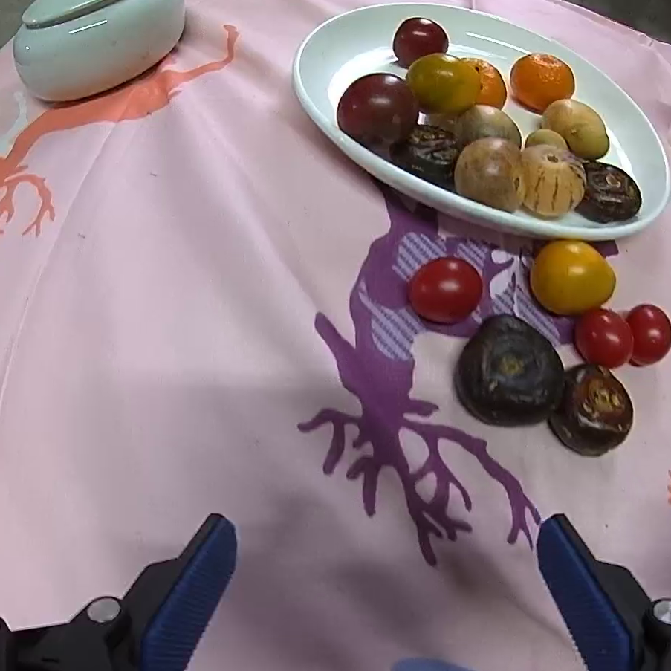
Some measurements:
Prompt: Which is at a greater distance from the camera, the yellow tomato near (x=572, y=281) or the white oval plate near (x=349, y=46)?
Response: The white oval plate.

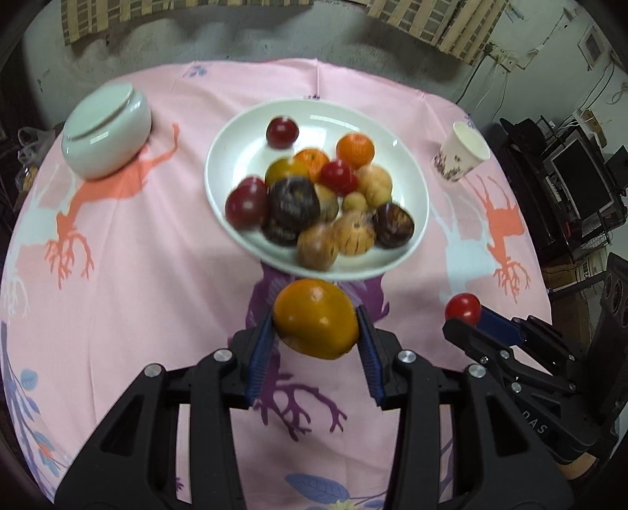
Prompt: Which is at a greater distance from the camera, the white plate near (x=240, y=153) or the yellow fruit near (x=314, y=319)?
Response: The white plate.

